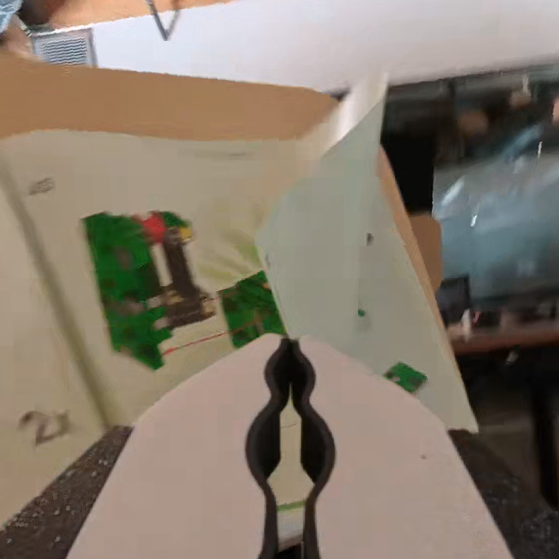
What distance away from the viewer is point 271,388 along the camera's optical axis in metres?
0.105

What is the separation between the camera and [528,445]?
3239 millimetres

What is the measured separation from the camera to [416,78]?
12.830 feet

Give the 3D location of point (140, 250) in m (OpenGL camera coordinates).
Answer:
(-0.057, 0.009, -0.232)

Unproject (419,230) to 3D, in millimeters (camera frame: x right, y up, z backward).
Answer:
(400, 115, -1578)

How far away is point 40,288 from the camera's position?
7.55 inches

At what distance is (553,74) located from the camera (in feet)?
13.042

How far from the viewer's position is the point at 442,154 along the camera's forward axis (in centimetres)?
396.2

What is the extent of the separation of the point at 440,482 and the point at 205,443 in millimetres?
39

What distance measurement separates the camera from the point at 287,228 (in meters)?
0.152

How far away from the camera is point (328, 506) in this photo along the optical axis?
0.247 ft

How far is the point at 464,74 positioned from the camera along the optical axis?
3.914 m

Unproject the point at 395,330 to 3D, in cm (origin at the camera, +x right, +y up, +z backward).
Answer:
(6.1, -3.0, -28.3)

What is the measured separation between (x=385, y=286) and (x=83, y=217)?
0.154 meters
